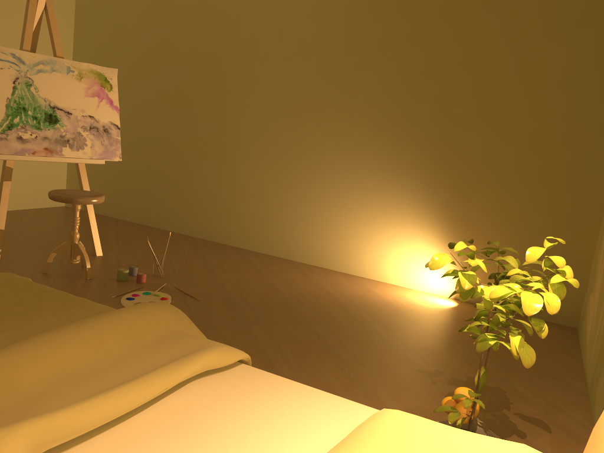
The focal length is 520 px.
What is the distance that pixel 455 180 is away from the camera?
405 centimetres

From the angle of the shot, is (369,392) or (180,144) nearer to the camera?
(369,392)

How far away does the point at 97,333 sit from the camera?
60.1 inches

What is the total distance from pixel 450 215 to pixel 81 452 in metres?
3.44

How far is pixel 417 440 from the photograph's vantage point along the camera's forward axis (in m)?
1.04

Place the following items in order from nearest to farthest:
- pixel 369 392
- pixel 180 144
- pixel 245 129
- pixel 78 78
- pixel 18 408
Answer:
pixel 18 408 → pixel 369 392 → pixel 78 78 → pixel 245 129 → pixel 180 144

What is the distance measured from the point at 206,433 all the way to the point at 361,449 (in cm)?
43

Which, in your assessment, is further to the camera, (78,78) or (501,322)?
(78,78)

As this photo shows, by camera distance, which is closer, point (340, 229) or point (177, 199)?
point (340, 229)

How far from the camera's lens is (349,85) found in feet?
14.2

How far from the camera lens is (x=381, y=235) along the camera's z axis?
4.35 meters

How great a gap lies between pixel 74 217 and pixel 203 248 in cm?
144

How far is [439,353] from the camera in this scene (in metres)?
2.99

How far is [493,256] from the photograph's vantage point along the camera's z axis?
3.99 m

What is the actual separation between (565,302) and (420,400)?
1995mm

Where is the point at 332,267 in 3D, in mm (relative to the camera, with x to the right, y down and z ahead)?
(265, 358, 4568)

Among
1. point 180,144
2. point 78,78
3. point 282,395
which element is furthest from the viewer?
point 180,144

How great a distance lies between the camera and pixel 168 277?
3.74 meters

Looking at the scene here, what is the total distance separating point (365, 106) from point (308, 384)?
2.60 m

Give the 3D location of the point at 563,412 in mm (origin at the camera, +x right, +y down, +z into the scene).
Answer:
(1223, 872, 2451)

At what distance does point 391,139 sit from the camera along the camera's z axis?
423cm

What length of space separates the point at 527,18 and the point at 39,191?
4882 millimetres

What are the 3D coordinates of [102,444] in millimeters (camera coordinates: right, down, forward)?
(-445, 486, 1167)
